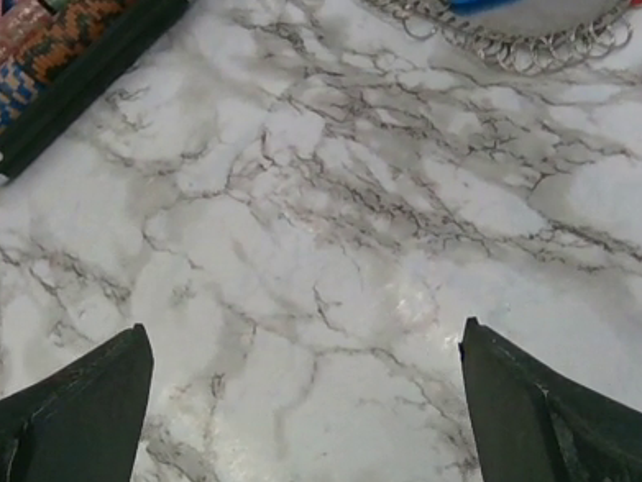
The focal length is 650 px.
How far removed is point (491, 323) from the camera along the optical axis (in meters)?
0.309

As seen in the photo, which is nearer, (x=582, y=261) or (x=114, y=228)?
(x=582, y=261)

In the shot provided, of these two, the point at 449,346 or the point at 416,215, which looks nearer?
the point at 449,346

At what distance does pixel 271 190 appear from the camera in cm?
38.4

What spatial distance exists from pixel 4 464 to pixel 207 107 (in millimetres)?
366

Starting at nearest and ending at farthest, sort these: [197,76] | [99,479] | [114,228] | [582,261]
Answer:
1. [99,479]
2. [582,261]
3. [114,228]
4. [197,76]

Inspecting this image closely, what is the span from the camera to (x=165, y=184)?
0.414m

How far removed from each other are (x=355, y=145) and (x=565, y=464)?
0.999 feet

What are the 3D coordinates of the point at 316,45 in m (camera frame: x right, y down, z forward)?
(-0.003, -0.126, 0.418)

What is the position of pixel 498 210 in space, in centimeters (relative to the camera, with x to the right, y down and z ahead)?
(9.1, -1.6, 33.1)

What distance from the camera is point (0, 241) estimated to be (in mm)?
444

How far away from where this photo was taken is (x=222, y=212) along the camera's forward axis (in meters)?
0.390

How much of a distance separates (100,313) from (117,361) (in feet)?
0.920

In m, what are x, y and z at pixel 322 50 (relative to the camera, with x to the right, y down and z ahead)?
(0.001, -0.122, 0.414)

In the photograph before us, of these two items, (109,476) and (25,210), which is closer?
(109,476)

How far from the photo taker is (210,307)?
366mm

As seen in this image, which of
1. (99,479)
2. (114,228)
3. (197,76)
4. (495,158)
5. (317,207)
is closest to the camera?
(99,479)

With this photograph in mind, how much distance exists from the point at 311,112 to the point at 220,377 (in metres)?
0.168

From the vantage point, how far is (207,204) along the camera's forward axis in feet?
1.301

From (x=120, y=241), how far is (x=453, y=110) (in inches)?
8.62

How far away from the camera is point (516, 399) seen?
0.107 meters

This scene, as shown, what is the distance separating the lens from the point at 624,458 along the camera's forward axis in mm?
73

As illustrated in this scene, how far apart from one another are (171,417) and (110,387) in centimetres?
23.8
